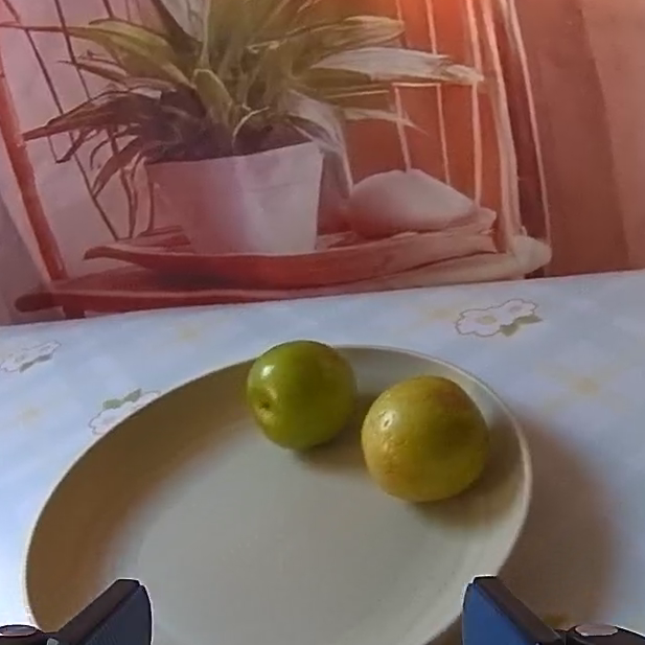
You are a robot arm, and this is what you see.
the green apple at 299,389 width (real): 1.8in.
the green apple at 299,389 camera distance: 13.2in.
the smooth matt plate z distance from camera: 11.3in.
